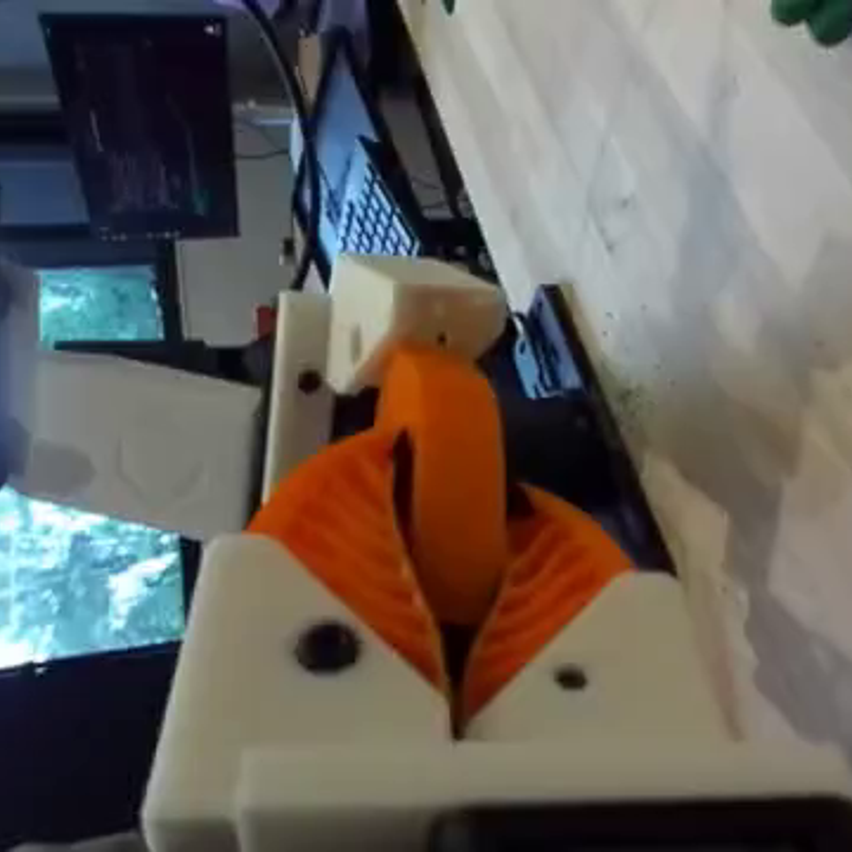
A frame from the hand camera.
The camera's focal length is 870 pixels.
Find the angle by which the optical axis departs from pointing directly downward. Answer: 76°.
